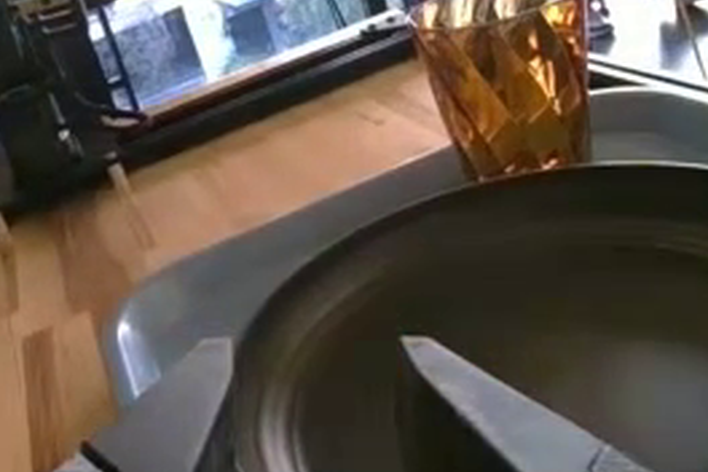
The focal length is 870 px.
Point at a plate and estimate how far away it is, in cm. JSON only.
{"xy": [602, 371], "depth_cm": 33.4}
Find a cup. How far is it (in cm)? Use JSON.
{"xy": [508, 68], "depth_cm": 45.4}
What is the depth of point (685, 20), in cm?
296.1
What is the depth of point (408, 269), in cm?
43.1
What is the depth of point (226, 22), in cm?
330.2
